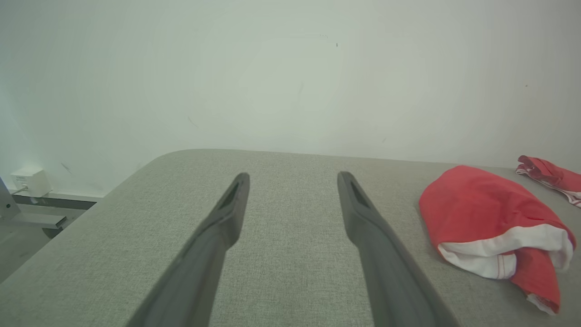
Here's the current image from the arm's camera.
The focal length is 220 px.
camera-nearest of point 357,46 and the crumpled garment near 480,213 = crumpled garment near 480,213
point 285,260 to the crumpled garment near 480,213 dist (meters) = 0.232
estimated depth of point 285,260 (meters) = 0.242
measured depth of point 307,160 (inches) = 18.4
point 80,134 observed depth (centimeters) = 65.4
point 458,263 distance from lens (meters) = 0.244
